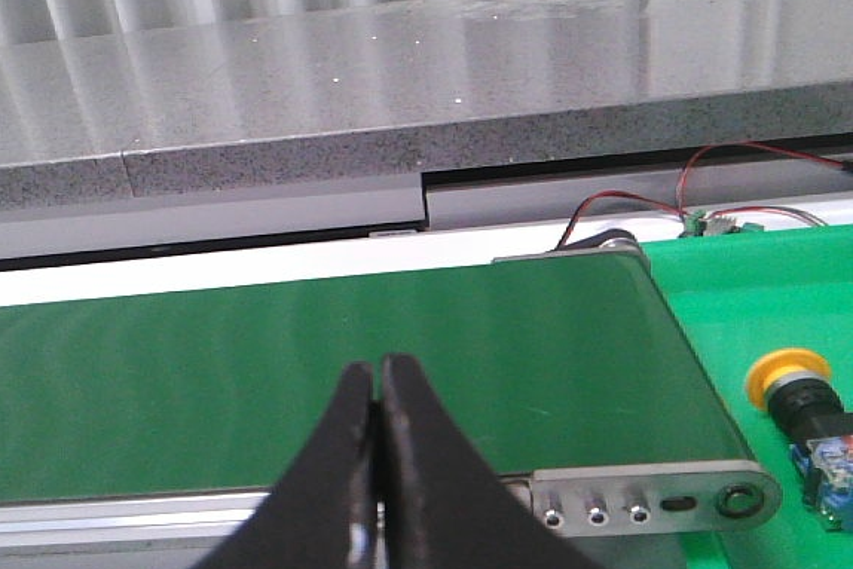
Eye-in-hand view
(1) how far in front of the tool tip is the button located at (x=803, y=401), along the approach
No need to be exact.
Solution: Approximately 0.18 m.
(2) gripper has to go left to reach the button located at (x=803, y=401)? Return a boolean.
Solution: False
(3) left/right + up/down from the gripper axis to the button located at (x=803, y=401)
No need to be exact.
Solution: Right 0.19 m / down 0.12 m.
